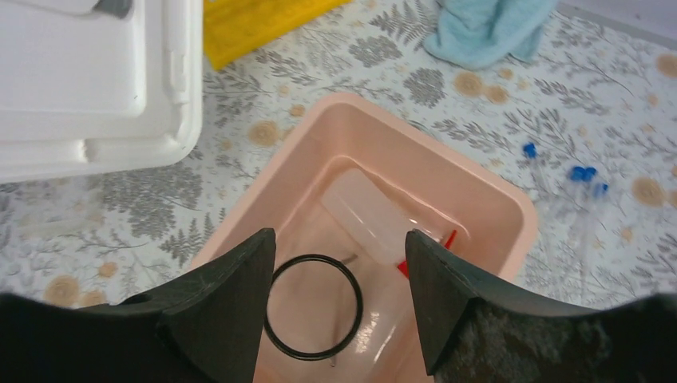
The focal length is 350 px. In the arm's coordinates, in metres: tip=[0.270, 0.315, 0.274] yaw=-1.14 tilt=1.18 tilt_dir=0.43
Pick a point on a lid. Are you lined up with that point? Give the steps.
Lid: pixel (102, 71)
Where the gripper would land if lowered straight down: (347, 280)
Offset right in the picture ≈ -0.150 m
Offset up in the picture ≈ 0.113 m
Picture right, in the arm's axes = (cos(yaw), sin(yaw)) = (cos(-1.14), sin(-1.14)) = (0.418, -0.909)
Picture up, in the arm's axes = (-sin(yaw), cos(yaw)) = (0.909, 0.418)
Move = offset right × picture right + offset up × picture up = -0.150 × (0.418, -0.909) + 0.113 × (0.909, 0.418) = (0.040, 0.184) m
Goal = tip + move = (0.270, 0.315) + (0.040, 0.184) = (0.310, 0.499) m
Length of the move = √(0.040² + 0.184²) = 0.188 m
Lined up (within 0.02 m)? 0.188 ≥ 0.02, so no
